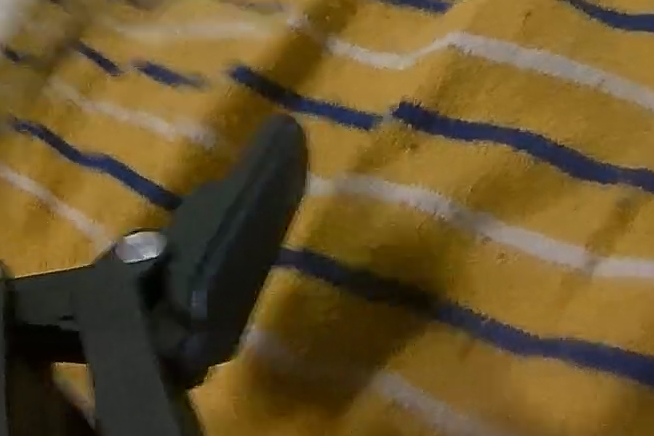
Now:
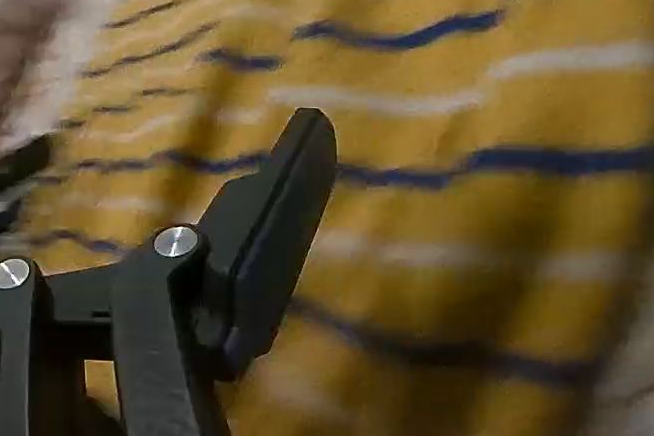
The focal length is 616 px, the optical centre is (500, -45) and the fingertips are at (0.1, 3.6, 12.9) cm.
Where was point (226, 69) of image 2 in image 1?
out of view
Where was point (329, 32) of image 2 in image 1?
out of view
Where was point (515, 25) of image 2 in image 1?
out of view
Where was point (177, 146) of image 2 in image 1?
[258, 66]
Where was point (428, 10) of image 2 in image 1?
out of view
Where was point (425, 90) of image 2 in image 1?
out of view
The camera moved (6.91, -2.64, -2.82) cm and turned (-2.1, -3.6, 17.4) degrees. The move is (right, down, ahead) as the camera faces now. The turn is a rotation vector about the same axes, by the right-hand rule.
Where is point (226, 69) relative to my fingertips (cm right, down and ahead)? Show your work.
Match in image 1: out of view, so can't triangulate
Depth by eye: about 20.7 cm
Right of the camera: about -10.0 cm
Down from the camera: about 4.2 cm
Offset = (right, down, depth) - fingertips = (-10.0, 4.2, 20.7) - (0.1, 3.6, 12.9) = (-10.1, 0.6, 7.8) cm
Between the fingers? no
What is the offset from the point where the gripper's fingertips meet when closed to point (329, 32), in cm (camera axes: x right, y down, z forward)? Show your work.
Match in image 1: out of view, so can't triangulate
Depth by eye: about 17.6 cm
Right of the camera: about -5.0 cm
Down from the camera: about 2.3 cm
Offset = (right, down, depth) - fingertips = (-5.0, 2.3, 17.6) - (0.1, 3.6, 12.9) = (-5.1, -1.3, 4.7) cm
Between the fingers? no
